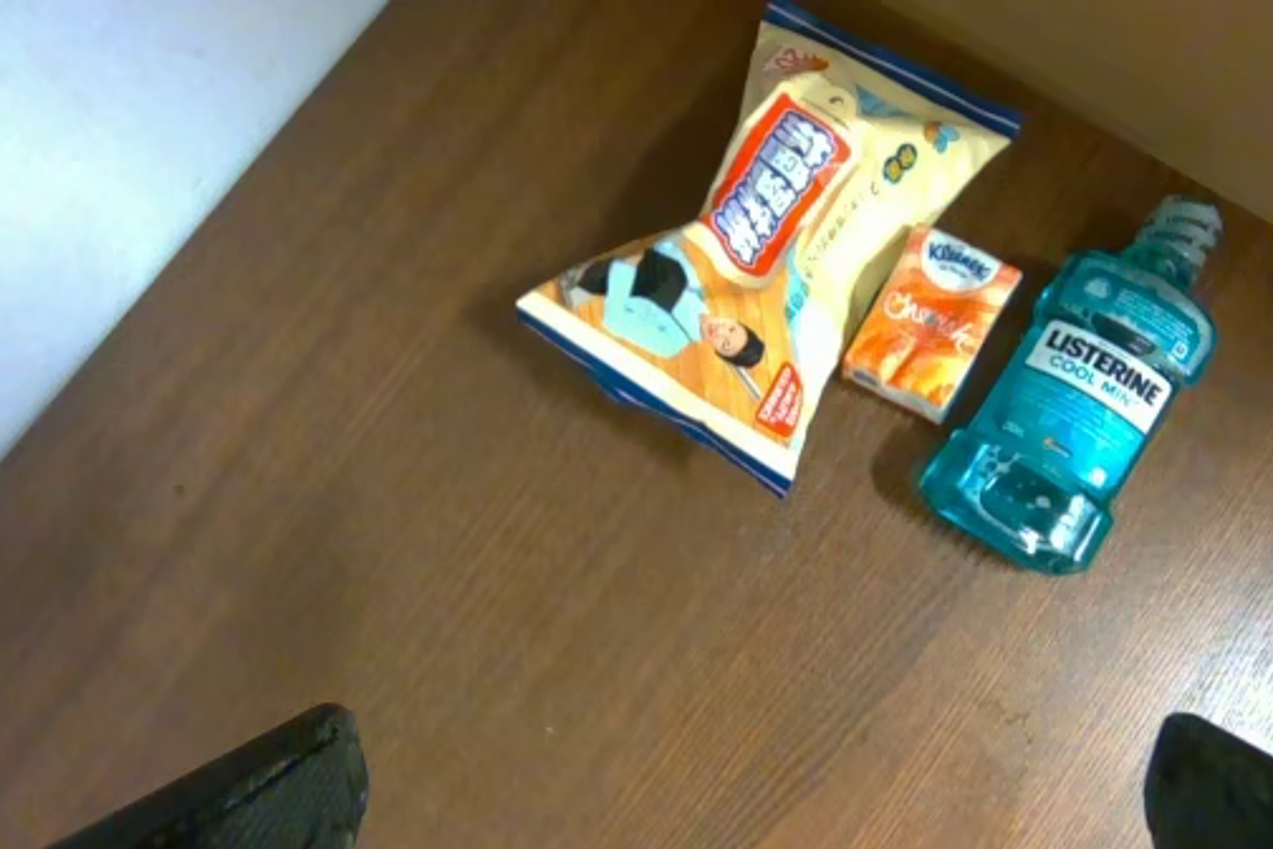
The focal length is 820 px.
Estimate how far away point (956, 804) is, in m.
0.350
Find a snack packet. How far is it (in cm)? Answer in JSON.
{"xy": [943, 299], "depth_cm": 36.4}
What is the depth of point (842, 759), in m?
0.357
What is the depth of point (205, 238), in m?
0.431
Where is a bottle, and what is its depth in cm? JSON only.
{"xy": [1026, 476], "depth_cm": 34.2}
